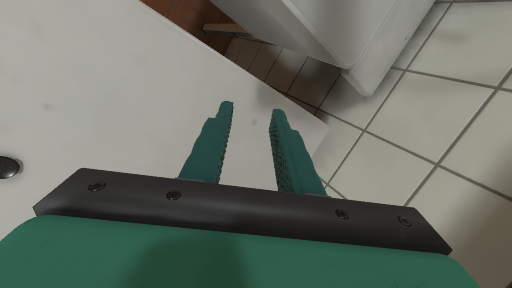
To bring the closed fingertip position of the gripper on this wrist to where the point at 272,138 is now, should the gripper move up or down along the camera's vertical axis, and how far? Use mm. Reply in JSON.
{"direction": "down", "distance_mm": 22}

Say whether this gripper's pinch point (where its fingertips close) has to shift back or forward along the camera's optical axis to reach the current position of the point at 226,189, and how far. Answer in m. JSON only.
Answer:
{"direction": "back", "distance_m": 0.129}

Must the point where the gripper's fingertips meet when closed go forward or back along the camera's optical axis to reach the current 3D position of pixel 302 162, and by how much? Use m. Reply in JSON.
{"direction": "back", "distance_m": 0.083}

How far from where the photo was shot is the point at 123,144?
0.913ft

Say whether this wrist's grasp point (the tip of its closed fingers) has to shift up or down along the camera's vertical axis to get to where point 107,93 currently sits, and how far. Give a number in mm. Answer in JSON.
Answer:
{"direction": "up", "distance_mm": 32}

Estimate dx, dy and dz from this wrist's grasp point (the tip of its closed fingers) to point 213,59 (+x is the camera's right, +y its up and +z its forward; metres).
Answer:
(-0.053, 0.087, 0.079)

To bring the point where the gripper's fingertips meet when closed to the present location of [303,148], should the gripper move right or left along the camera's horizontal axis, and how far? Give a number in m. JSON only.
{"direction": "right", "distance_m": 0.035}

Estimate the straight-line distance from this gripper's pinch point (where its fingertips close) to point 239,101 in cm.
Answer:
13.6

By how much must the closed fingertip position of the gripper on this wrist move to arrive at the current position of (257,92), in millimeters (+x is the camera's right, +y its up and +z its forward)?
(6, 56, 137)

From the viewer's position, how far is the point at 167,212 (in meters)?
0.064

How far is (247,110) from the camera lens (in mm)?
350

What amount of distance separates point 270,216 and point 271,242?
10 mm

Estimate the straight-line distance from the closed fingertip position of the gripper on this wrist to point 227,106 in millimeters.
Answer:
31

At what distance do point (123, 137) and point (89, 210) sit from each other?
248 mm

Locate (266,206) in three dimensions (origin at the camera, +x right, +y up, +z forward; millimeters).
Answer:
(4, -21, 73)

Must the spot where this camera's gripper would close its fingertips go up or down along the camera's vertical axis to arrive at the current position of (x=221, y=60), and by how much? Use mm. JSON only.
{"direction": "up", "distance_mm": 88}

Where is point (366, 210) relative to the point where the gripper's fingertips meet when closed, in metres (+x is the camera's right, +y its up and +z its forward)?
(0.045, -0.051, -0.127)

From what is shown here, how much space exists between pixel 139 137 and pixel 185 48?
13.0cm

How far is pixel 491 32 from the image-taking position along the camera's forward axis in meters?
0.372

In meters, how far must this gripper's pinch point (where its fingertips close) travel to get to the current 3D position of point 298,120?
0.231
